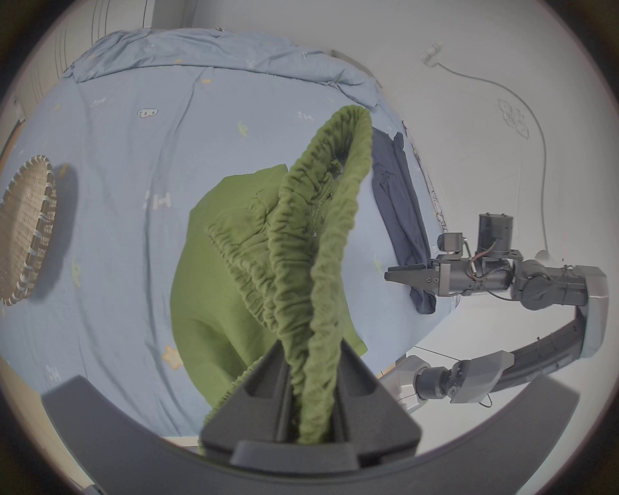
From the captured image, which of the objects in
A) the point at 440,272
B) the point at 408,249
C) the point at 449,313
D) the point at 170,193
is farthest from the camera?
the point at 449,313

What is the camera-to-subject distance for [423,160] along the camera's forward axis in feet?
2.382

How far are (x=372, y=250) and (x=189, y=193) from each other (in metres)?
0.403

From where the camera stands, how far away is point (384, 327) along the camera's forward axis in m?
0.359

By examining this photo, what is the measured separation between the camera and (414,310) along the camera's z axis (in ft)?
1.395

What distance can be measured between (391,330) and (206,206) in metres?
0.481

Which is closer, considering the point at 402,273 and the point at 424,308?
the point at 402,273

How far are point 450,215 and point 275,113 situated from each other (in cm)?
83.2

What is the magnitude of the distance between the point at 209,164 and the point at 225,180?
55 mm

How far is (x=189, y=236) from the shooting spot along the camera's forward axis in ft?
0.711

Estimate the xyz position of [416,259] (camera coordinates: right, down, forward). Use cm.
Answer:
(32.5, 3.7, 44.9)

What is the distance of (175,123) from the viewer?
0.239 metres

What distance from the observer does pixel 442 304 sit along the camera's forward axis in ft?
1.698

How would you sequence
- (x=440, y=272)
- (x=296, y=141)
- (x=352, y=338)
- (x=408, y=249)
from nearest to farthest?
(x=440, y=272), (x=352, y=338), (x=296, y=141), (x=408, y=249)

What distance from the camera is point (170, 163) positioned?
0.227m

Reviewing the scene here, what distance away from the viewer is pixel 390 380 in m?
0.319

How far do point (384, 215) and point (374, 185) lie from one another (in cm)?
9.4

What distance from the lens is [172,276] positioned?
0.202m

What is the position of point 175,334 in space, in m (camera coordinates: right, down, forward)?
(-0.185, 0.121, 0.176)

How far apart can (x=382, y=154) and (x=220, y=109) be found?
0.516 m

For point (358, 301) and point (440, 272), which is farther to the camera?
point (358, 301)

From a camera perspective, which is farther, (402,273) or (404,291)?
(404,291)

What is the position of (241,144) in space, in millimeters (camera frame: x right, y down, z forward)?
(-141, -217, 301)
